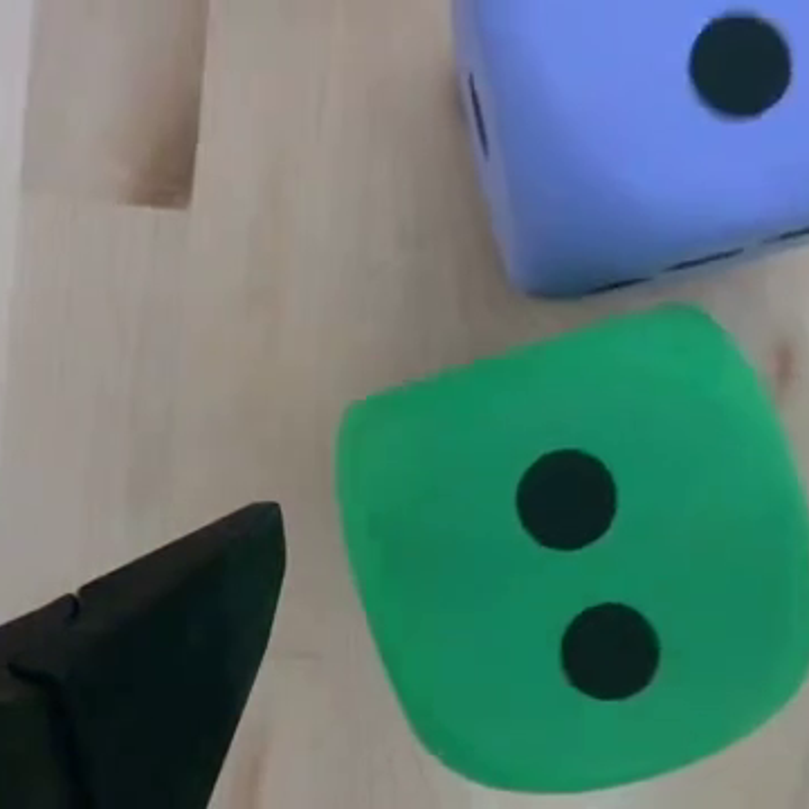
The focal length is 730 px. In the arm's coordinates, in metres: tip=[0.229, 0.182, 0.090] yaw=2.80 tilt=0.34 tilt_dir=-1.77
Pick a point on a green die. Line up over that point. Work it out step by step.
Green die: pixel (580, 529)
Spot straight below the gripper: (550, 524)
Offset right in the image ≈ 0.005 m
Offset up in the image ≈ -0.001 m
Image right, in the arm's axes = (cos(yaw), sin(yaw)) = (cos(2.80), sin(2.80)) = (-0.942, 0.335)
Image up, in the arm's axes = (-sin(yaw), cos(yaw)) = (-0.335, -0.942)
Move = offset right × image right + offset up × image up = 0.005 × (-0.942, 0.335) + (-0.001) × (-0.335, -0.942) = (-0.004, 0.003) m
New position = tip + move = (0.229, 0.182) + (-0.004, 0.003) = (0.225, 0.185) m
Distance to move = √((-0.004)² + 0.003²) = 0.005 m
Lined up before the move (within 0.02 m)? 0.005 < 0.02, so yes
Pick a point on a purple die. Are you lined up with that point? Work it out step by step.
Purple die: pixel (702, 126)
Spot straight below the gripper: (550, 524)
Offset right in the image ≈ 0.025 m
Offset up in the image ≈ 0.065 m
Image right, in the arm's axes = (cos(yaw), sin(yaw)) = (cos(2.80), sin(2.80)) = (-0.942, 0.335)
Image up, in the arm's axes = (-sin(yaw), cos(yaw)) = (-0.335, -0.942)
Move = offset right × image right + offset up × image up = 0.025 × (-0.942, 0.335) + 0.065 × (-0.335, -0.942) = (-0.045, -0.053) m
New position = tip + move = (0.229, 0.182) + (-0.045, -0.053) = (0.184, 0.129) m
Distance to move = √((-0.045)² + (-0.053)²) = 0.070 m
Lined up (within 0.02 m)? 0.070 ≥ 0.02, so no
